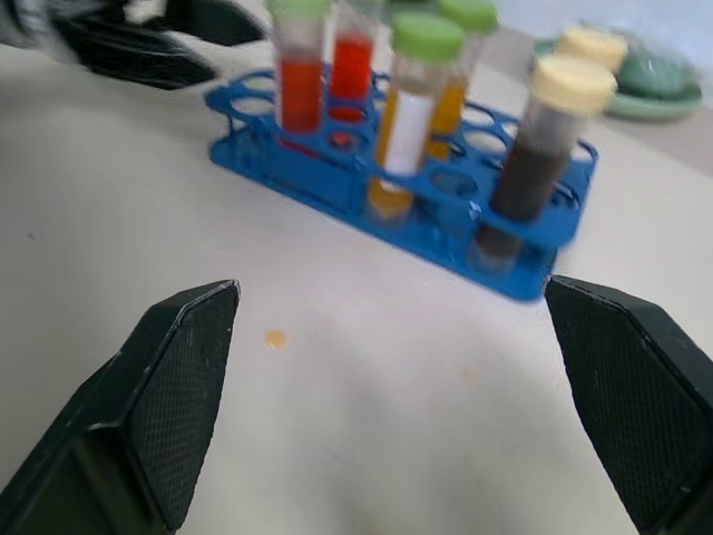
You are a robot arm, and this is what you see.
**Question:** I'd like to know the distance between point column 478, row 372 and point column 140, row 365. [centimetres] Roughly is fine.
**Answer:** Just about 17 cm.

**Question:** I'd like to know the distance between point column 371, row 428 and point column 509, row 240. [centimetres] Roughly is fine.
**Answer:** Just about 12 cm.

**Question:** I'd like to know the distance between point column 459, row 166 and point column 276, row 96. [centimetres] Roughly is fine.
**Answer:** Just about 11 cm.

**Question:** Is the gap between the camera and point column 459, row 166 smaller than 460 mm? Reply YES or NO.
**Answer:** YES

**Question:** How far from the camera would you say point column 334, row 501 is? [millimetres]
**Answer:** The camera is 160 mm from point column 334, row 501.

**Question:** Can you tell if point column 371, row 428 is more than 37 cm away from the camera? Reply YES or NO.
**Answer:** NO

